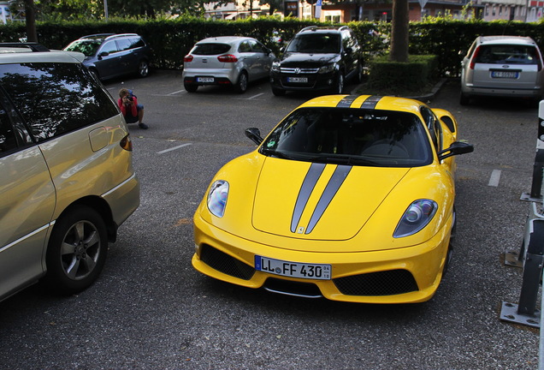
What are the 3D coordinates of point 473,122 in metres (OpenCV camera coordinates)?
(4.30, -1.32, 11.33)

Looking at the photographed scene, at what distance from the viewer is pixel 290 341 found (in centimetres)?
347

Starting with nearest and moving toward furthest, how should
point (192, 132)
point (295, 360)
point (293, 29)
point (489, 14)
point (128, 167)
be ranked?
point (295, 360) → point (128, 167) → point (192, 132) → point (293, 29) → point (489, 14)

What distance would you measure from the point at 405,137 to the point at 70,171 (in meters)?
2.82

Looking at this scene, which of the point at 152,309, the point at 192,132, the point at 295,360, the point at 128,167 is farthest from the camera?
the point at 192,132

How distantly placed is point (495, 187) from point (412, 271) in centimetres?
380

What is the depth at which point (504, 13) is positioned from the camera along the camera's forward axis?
68.9 m

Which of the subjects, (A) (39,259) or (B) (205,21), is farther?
(B) (205,21)

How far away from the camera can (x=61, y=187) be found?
3.72 m

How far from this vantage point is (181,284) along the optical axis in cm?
426

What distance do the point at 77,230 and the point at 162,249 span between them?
1.09 m

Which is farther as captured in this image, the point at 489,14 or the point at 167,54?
the point at 489,14

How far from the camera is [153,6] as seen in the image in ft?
123

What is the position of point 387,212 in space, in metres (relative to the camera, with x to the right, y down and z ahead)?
(0.84, 0.20, 3.87)

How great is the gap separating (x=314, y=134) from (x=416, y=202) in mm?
1323

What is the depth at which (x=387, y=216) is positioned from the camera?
3.83m

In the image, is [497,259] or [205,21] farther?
[205,21]

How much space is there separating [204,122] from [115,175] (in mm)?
7152

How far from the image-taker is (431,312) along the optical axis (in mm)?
3834

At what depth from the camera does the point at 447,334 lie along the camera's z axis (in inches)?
140

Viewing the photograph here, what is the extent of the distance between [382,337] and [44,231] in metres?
2.37

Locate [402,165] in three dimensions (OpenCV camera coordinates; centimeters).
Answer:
(110, -16, 448)

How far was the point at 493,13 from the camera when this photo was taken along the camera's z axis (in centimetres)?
6638
